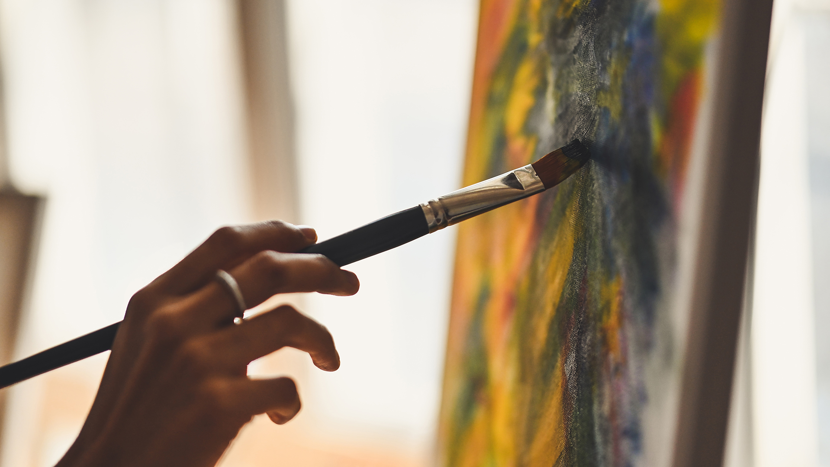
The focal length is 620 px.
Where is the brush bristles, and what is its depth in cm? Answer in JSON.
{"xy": [561, 163], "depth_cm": 23.3}
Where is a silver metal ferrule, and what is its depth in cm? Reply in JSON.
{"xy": [481, 198], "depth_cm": 23.1}
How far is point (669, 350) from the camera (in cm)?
16.6
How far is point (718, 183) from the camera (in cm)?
15.5
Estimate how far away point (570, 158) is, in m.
0.230
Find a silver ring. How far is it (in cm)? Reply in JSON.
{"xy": [233, 293], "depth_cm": 20.5}
